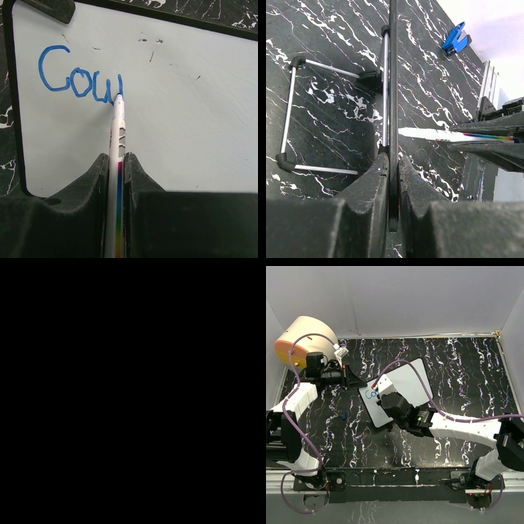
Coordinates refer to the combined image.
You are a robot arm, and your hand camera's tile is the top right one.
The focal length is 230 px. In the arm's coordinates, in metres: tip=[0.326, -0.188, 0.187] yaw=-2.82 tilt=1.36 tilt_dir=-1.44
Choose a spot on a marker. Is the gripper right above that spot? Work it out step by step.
Marker: pixel (452, 135)
Where the gripper would land: (295, 191)
Gap right in the picture: about 0.077 m
Gap up in the picture: about 0.039 m
Picture right, in the arm's axes = (cos(yaw), sin(yaw)) = (cos(-2.82), sin(-2.82)) = (-0.949, -0.316)
Picture up, in the arm's axes = (-sin(yaw), cos(yaw)) = (0.316, -0.949)
Move = gap right * picture right + gap up * picture up = 0.077 * (-0.949, -0.316) + 0.039 * (0.316, -0.949) = (-0.061, -0.061) m
Goal = tip + move = (0.326, -0.188) + (-0.061, -0.061) = (0.265, -0.249) m
Length of the move = sqrt((-0.061)^2 + (-0.061)^2) = 0.086 m
Lined up (within 0.02 m)? 0.086 >= 0.02, so no
